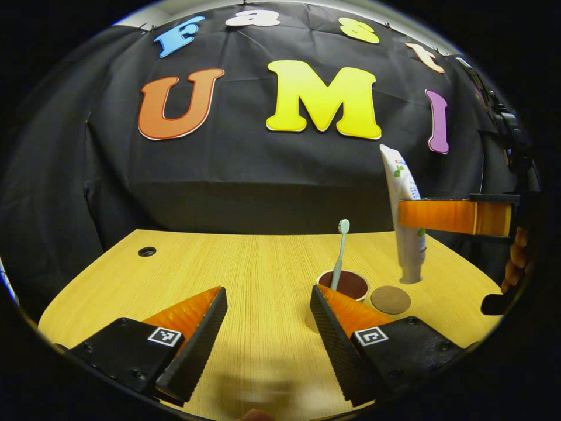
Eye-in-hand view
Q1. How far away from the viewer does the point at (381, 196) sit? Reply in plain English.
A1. Approximately 56.0 cm.

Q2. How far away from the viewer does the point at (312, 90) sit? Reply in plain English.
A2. Approximately 44.4 cm.

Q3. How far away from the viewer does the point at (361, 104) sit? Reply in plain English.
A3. Approximately 46.1 cm.

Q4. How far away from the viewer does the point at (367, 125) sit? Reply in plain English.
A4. Approximately 48.4 cm.

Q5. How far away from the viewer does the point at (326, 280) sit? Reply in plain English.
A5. Approximately 24.5 cm.

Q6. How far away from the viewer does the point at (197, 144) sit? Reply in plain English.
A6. Approximately 46.0 cm.

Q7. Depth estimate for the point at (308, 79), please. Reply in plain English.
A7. That's 43.1 cm.

